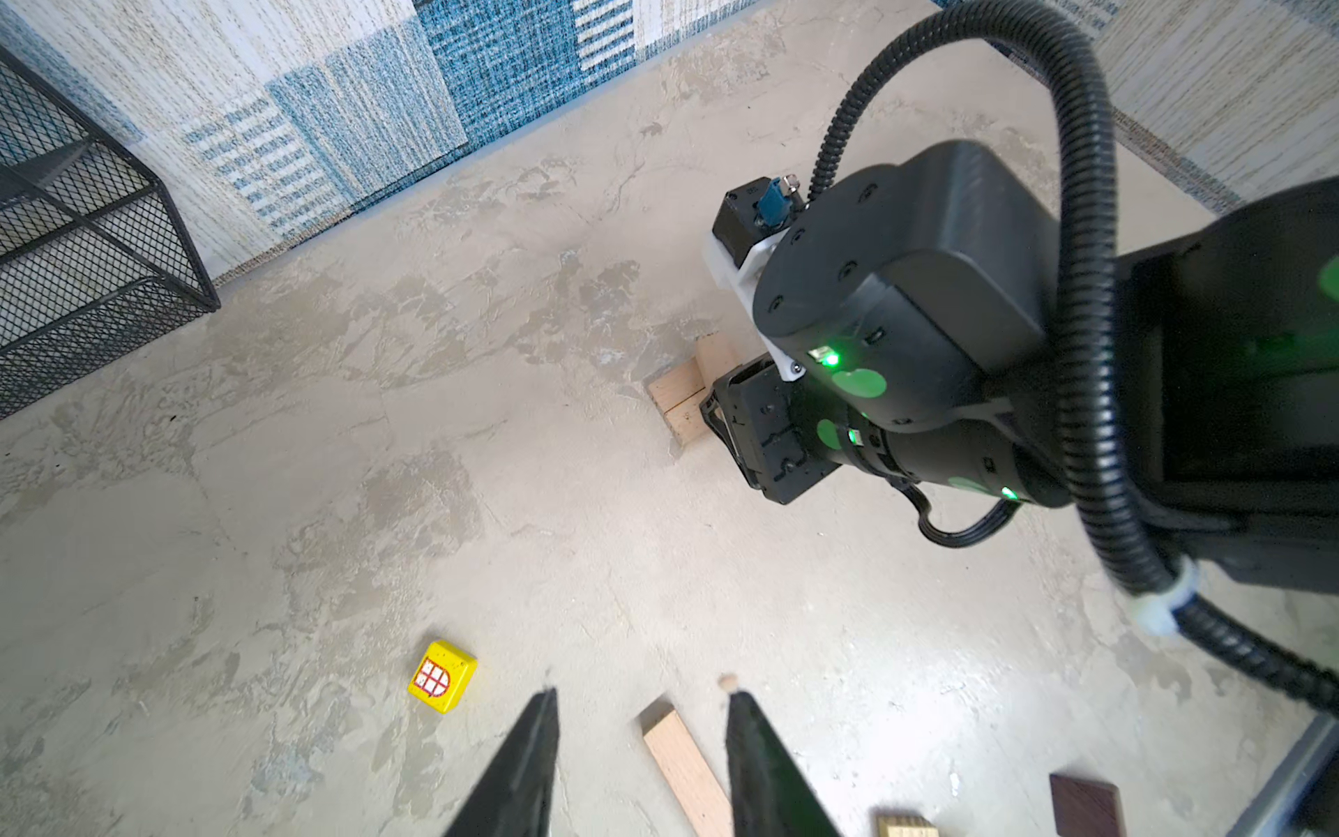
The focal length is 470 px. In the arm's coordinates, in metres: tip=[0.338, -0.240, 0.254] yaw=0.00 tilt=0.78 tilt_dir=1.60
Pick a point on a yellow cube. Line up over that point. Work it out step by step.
Yellow cube: pixel (448, 667)
Where the gripper would land: (648, 599)
Error right in the image ~ -0.125 m
Error up in the image ~ -0.035 m
Image right, in the arm's axes = (cos(yaw), sin(yaw)) = (cos(0.00), sin(0.00)) = (1.000, 0.000)
Image up, in the arm's axes = (-sin(yaw), cos(yaw)) = (0.000, 1.000)
Move = error right * image right + error up * image up = -0.125 * (1.000, 0.000) + (-0.035) * (0.000, 1.000) = (-0.125, -0.035) m
New position = tip + move = (0.338, -0.240) + (-0.125, -0.035) = (0.213, -0.275) m
Distance to move = sqrt((-0.125)**2 + (-0.035)**2) = 0.130 m
Lined up already (within 0.02 m)? 0.130 >= 0.02, so no
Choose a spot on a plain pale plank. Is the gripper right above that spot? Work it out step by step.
Plain pale plank: pixel (676, 385)
Where the gripper would land: (648, 599)
Error right in the image ~ 0.024 m
Error up in the image ~ 0.146 m
Image right, in the arm's axes = (cos(yaw), sin(yaw)) = (cos(0.00), sin(0.00)) = (1.000, 0.000)
Image up, in the arm's axes = (-sin(yaw), cos(yaw)) = (0.000, 1.000)
Move = error right * image right + error up * image up = 0.024 * (1.000, 0.000) + 0.146 * (0.000, 1.000) = (0.024, 0.146) m
New position = tip + move = (0.338, -0.240) + (0.024, 0.146) = (0.362, -0.094) m
Distance to move = sqrt(0.024**2 + 0.146**2) = 0.148 m
Lined up (within 0.02 m)? 0.148 >= 0.02, so no
